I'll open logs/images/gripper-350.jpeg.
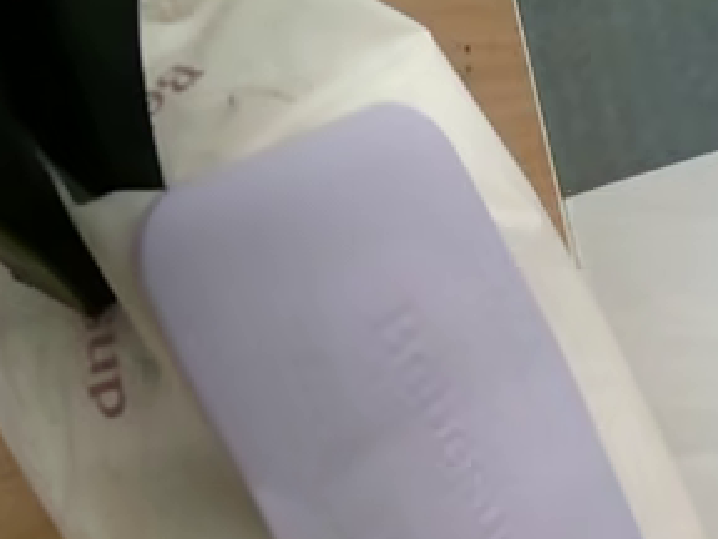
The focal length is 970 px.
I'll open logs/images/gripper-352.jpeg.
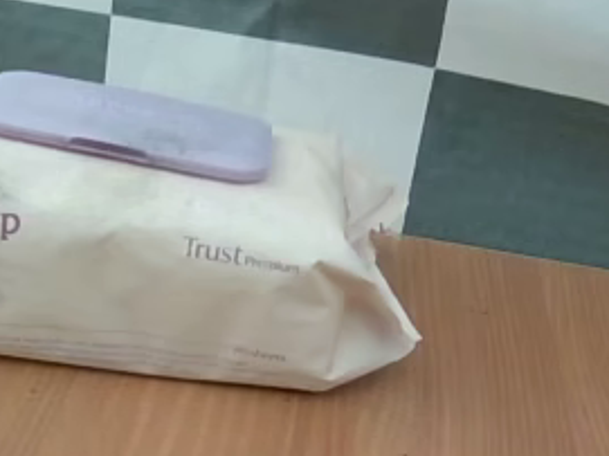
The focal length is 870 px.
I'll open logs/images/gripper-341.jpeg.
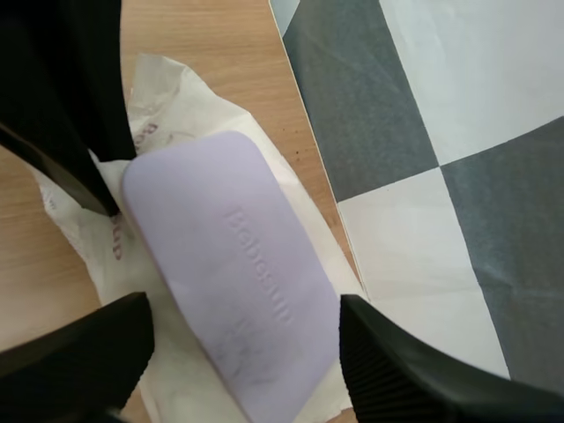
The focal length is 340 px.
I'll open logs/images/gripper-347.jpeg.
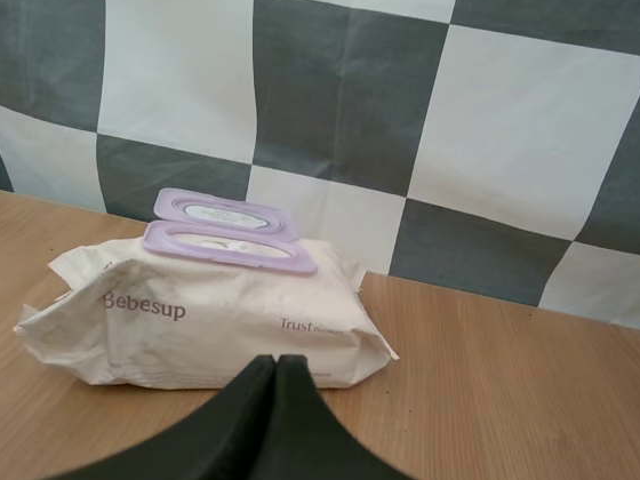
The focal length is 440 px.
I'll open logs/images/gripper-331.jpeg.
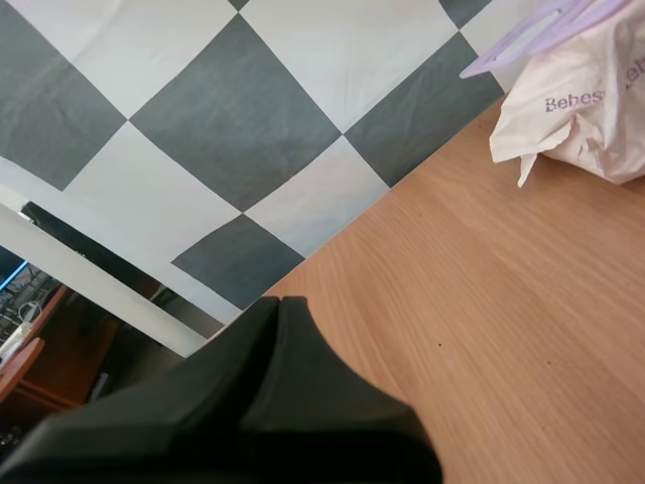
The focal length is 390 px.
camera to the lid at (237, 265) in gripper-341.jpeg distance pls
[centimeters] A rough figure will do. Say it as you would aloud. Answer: thirteen centimetres
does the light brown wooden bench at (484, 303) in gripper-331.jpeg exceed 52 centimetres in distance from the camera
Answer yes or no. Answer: no
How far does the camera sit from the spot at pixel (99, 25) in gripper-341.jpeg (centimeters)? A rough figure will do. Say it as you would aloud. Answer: ten centimetres
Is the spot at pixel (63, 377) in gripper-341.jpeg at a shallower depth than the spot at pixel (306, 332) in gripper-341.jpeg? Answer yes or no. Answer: yes
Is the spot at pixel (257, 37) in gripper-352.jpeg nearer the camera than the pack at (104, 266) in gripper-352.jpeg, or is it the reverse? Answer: the pack at (104, 266) in gripper-352.jpeg
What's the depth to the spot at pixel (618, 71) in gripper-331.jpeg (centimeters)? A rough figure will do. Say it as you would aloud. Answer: twenty-one centimetres
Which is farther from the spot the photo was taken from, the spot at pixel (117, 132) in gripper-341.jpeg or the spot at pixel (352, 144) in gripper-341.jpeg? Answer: the spot at pixel (352, 144) in gripper-341.jpeg
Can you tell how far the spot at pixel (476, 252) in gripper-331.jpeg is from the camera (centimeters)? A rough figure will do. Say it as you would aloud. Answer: thirty centimetres
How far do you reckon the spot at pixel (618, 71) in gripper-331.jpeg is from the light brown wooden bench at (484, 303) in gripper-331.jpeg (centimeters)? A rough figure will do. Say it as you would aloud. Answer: fifteen centimetres
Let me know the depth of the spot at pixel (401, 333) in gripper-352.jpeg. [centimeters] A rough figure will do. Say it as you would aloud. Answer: thirty-two centimetres
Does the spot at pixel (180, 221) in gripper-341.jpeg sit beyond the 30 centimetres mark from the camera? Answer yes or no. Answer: no
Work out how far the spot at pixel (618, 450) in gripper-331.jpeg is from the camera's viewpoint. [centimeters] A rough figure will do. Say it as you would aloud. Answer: sixteen centimetres
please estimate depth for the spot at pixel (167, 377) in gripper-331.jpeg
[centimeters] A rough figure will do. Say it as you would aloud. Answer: eight centimetres
